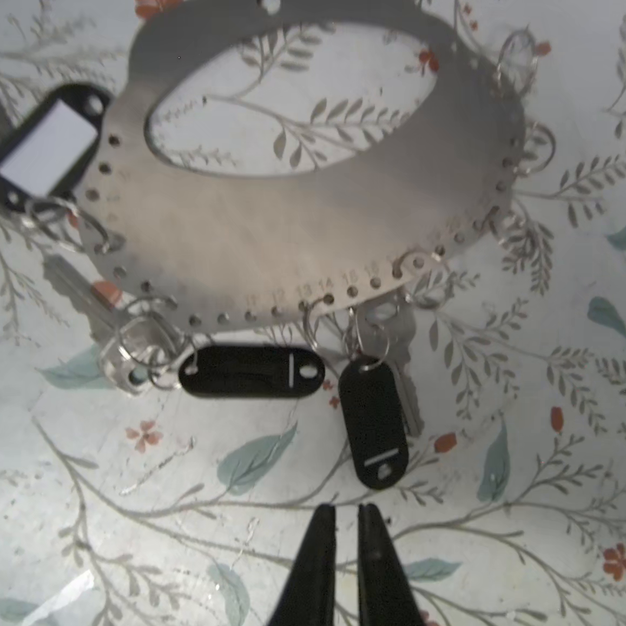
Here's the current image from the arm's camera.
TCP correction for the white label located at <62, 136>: 10 cm to the left and 8 cm up
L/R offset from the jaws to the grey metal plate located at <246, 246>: 4 cm to the left
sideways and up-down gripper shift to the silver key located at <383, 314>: 2 cm to the right and 2 cm up
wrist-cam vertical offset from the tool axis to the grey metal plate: 5 cm up
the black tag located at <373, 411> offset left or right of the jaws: 1 cm to the right
